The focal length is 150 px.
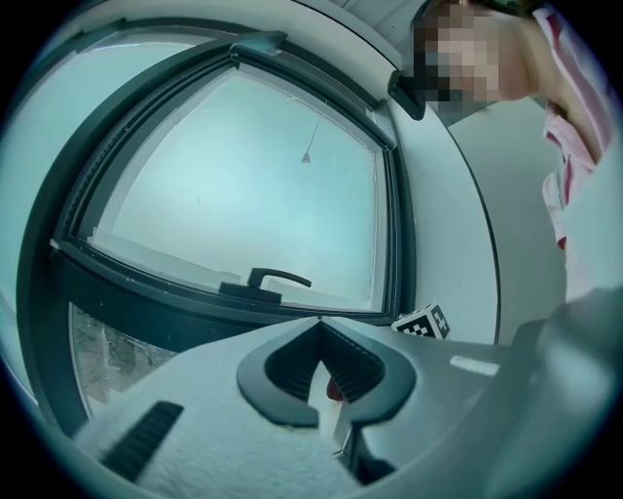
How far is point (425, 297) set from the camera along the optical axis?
1.302 ft

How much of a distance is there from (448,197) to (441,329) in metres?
0.494

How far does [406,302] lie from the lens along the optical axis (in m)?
0.403

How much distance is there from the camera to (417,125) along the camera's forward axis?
0.569m

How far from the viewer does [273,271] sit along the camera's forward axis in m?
0.282

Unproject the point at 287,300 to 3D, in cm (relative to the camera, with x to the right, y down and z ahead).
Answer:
(-6.2, 12.4, 32.4)

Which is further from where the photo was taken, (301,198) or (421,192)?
(421,192)

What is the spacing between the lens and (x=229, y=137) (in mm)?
305

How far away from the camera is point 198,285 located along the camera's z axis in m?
0.227

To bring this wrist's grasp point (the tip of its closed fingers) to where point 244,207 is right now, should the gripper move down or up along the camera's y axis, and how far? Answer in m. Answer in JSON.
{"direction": "up", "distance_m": 0.143}

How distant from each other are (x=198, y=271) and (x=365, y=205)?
0.550 metres

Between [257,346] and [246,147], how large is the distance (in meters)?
0.436

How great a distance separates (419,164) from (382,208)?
30.1 centimetres

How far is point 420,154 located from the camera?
0.535 meters

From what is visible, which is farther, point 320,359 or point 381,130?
point 381,130

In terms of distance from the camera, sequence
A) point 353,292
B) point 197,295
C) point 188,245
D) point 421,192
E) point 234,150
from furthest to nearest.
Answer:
point 421,192, point 353,292, point 234,150, point 188,245, point 197,295

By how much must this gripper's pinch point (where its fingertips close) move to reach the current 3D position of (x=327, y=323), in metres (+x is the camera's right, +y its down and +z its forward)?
(0.001, 0.000, -0.014)

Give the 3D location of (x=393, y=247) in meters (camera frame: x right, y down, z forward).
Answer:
(0.267, 0.001, 0.463)

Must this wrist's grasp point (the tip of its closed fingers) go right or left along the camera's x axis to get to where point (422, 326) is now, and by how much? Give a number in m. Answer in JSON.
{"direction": "right", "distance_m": 0.155}

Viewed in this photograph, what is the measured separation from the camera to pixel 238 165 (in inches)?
12.25

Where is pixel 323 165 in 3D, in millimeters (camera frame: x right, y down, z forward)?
(30, -272, 454)

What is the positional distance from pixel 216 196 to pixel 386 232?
0.526 metres

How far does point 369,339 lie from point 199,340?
0.251m

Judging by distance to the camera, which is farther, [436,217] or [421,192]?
[421,192]

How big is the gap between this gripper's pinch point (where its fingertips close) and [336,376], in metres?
0.048

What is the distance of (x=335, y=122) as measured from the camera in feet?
1.753

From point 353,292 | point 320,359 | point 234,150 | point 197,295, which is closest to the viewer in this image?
point 320,359
